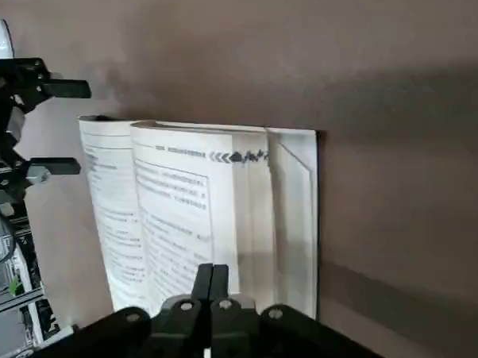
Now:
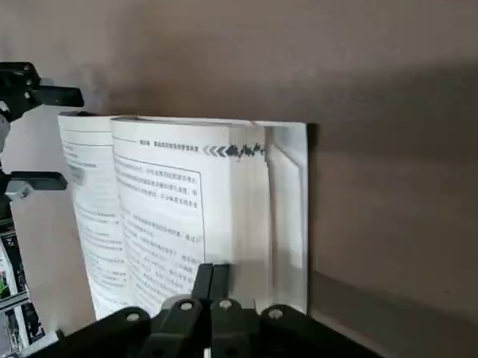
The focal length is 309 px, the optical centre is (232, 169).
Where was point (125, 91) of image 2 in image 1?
[141, 95]
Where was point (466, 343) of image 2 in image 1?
[463, 326]
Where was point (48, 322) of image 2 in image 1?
[64, 317]
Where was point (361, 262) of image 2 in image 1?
[367, 254]
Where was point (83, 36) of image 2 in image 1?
[99, 42]
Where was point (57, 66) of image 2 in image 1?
[73, 70]
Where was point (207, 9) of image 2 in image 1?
[221, 18]
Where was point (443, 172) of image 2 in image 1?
[441, 171]
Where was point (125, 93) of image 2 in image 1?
[141, 96]
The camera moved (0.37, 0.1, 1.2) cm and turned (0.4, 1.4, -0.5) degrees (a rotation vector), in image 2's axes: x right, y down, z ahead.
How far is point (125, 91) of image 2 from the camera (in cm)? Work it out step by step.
In image 1: (141, 95)
Lens distortion: small
Corrected for the turn = (141, 95) rotated by (-0.4, -1.4, 0.5) degrees = (134, 96)
Shift in x = 134 - 125 = 9 px, too small to triangulate
Depth: about 26.3 cm
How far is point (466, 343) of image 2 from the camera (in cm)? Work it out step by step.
In image 1: (463, 326)
Lens distortion: small
Corrected for the turn = (463, 326) rotated by (-0.4, -1.4, 0.5) degrees = (451, 328)
Shift in x = 451 - 466 = -15 px
Pixels from centre = 451 - 232 = 219 px
Depth = (focal length * move right - pixels from centre * move ahead) / shift = (309 * 0.37 - 219 * 1.2) / (-15) = (114.33 - 262.8) / (-15) = -148.47 / (-15) = 9.9 cm
